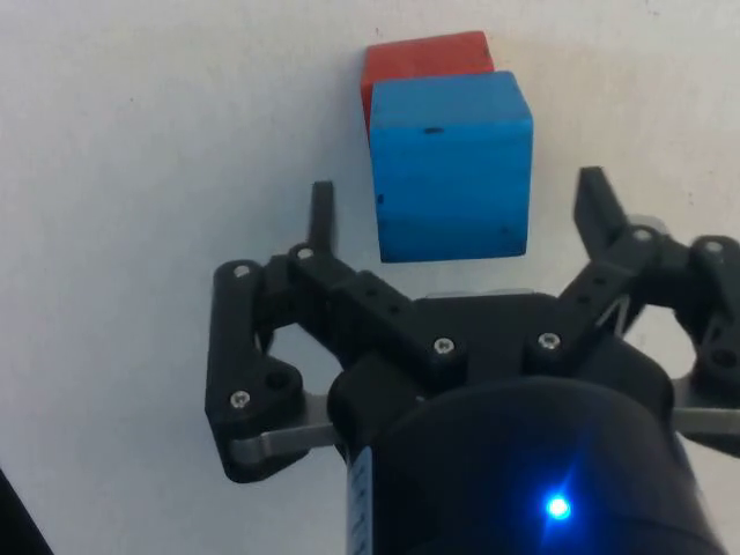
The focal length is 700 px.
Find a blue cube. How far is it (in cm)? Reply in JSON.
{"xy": [451, 138], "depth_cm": 21.4}
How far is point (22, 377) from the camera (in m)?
0.424
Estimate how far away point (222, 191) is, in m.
0.345
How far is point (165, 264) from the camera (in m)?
0.371
